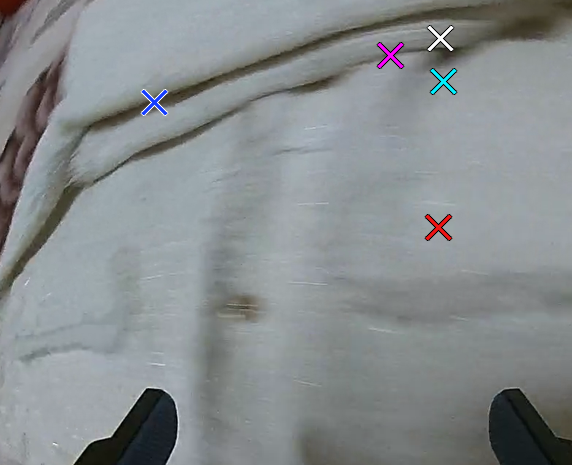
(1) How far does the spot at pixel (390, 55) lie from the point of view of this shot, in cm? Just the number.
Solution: 25
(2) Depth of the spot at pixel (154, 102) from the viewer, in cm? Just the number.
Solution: 31
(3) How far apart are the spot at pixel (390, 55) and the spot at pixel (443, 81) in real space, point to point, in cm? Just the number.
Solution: 4
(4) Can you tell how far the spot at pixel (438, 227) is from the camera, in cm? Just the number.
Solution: 20
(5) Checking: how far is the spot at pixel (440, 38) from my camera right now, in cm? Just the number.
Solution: 23
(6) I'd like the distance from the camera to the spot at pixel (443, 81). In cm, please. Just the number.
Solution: 23
